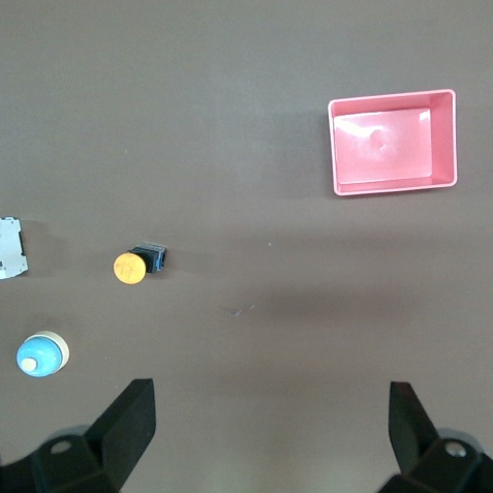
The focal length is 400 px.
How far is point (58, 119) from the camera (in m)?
0.529
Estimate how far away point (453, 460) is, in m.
0.100
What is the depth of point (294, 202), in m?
0.545
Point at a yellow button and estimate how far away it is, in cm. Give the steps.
Pixel: (128, 266)
Edges: (114, 268), (145, 268)
Size in the image = 145 - 114 = 31 px
True size ~ 3.8 cm
Depth = focal length * true size / size in the image = 400 * 3.8 / 31 = 49.0 cm
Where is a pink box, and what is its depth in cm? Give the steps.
Pixel: (393, 141)
Edges: (332, 147), (455, 137)
Size in the image = sqrt((455 - 332)**2 + (147 - 137)**2) = 123 px
True size ~ 15.3 cm
Depth = focal length * true size / size in the image = 400 * 15.3 / 123 = 49.8 cm
